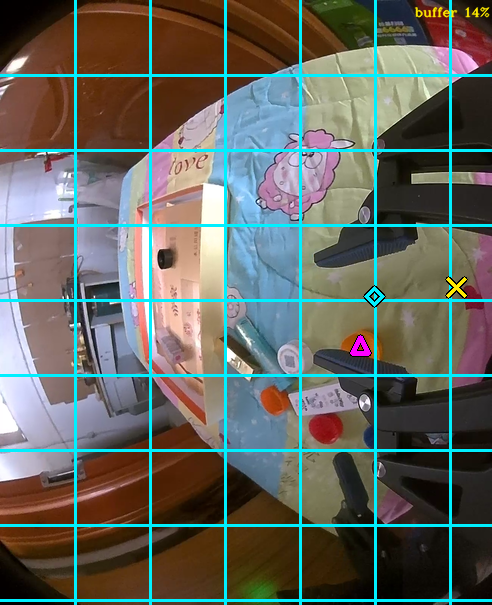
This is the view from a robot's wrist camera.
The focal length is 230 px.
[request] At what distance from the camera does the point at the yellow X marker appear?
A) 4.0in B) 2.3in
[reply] A
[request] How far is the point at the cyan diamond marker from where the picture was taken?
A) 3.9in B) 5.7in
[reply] B
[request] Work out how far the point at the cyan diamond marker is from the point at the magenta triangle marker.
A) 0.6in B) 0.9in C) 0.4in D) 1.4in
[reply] D
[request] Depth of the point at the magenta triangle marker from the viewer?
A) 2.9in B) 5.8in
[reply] B
